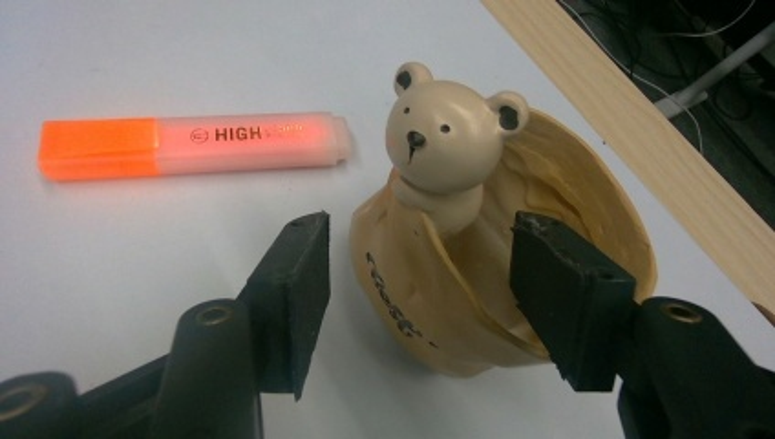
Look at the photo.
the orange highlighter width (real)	2 centimeters
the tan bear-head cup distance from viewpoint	7 centimeters
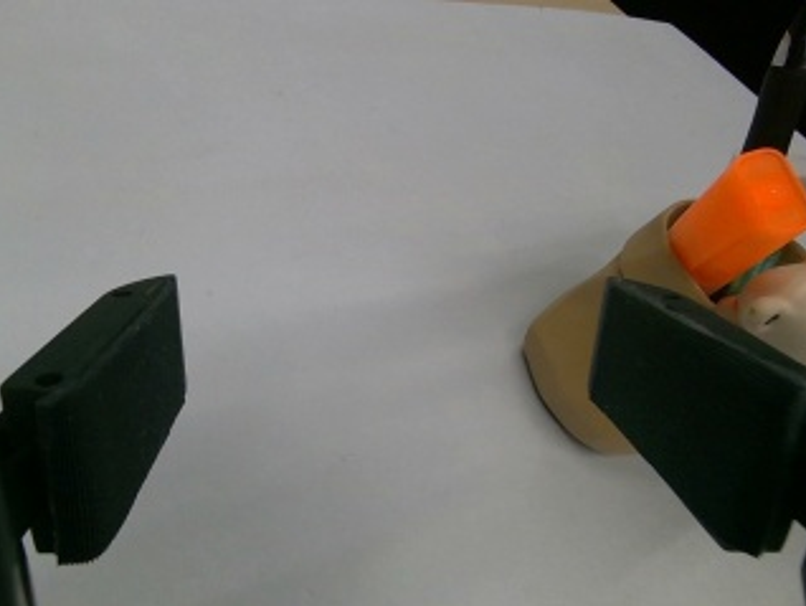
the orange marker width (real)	2 centimeters
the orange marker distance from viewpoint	14 centimeters
